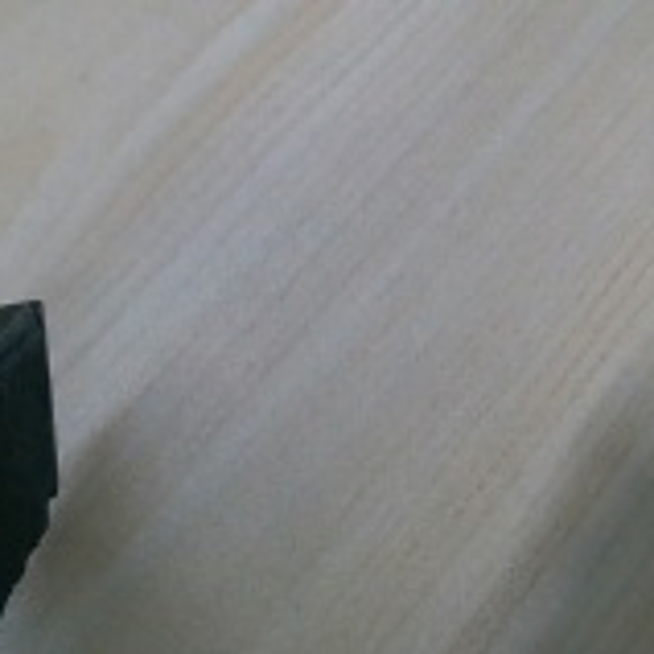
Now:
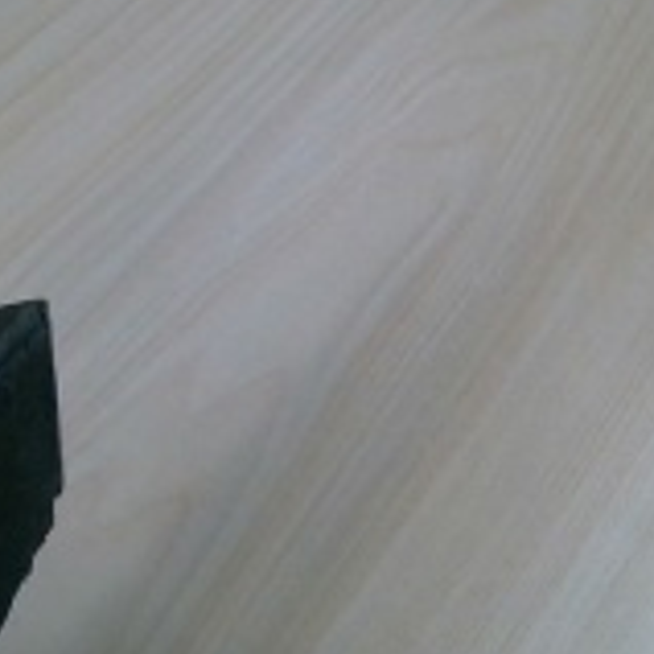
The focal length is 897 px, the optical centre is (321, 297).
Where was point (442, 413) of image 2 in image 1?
[341, 218]
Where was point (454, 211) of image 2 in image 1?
out of view
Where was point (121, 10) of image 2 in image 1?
out of view
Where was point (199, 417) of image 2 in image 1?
out of view
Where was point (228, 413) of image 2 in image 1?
out of view
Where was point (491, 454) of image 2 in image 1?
[433, 295]
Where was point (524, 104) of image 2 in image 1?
out of view
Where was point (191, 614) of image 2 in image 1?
out of view
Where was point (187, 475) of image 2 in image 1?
out of view
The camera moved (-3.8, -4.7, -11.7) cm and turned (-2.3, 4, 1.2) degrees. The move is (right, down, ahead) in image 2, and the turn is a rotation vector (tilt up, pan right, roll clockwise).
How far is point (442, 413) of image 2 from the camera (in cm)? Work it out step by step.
In image 1: (341, 218)
Lens distortion: small
With the camera's turn undone = (341, 218) rotated by (2.3, -4, -1.2) degrees = (276, 182)
Parallax in y = 182 - 413 = -231 px
Pixels from centre = 182 - 297 = -115 px
Depth = (focal length * move down - pixels from centre * move ahead) / parallax = (897 * (-4.7) - (-115) * (-11.7)) / (-231) = (-4215.9 - 1345.5) / (-231) = -5561.4 / (-231) = 24.1 cm
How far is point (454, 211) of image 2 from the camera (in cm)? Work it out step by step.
In image 1: out of view, so can't triangulate
Depth by eye ~ 26.5 cm
